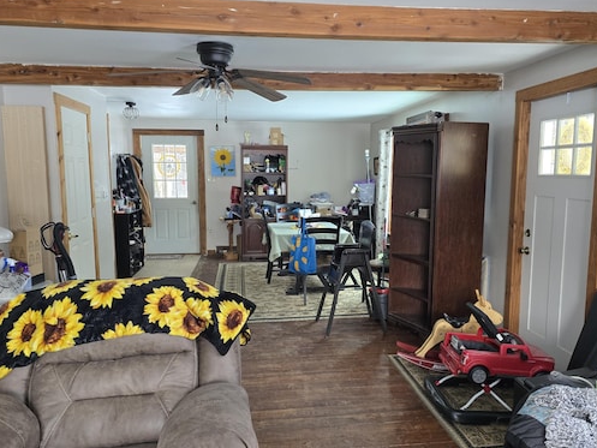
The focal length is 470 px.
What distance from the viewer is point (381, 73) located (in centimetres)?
403

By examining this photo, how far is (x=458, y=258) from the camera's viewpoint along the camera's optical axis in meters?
3.87

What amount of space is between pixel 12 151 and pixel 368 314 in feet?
11.4

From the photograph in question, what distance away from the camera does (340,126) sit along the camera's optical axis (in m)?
8.01

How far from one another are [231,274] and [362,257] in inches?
110

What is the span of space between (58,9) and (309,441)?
2448 millimetres

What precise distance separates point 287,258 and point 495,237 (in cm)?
300

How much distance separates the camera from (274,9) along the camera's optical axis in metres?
2.33

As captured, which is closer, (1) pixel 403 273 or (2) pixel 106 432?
(2) pixel 106 432

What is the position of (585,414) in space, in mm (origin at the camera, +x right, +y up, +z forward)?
(983, -654, 1556)

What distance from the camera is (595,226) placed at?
282cm

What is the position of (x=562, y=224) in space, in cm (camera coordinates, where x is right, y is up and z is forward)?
(184, 0, 321)

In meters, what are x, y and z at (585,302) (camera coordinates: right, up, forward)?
(1.86, -0.50, 2.96)

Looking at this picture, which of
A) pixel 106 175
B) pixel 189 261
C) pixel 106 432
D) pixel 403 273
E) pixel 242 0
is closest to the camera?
pixel 106 432

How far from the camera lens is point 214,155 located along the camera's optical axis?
775cm

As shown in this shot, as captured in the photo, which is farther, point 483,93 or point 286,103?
point 286,103

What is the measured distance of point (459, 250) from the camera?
3859 millimetres

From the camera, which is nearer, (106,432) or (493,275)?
(106,432)

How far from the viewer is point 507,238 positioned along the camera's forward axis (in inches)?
150

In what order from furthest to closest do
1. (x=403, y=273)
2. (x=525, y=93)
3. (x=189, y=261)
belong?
(x=189, y=261) → (x=403, y=273) → (x=525, y=93)

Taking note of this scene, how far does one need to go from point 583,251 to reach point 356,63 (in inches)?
82.8

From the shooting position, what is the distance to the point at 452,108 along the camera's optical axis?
15.7 feet

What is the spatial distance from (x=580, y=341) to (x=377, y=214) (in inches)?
167
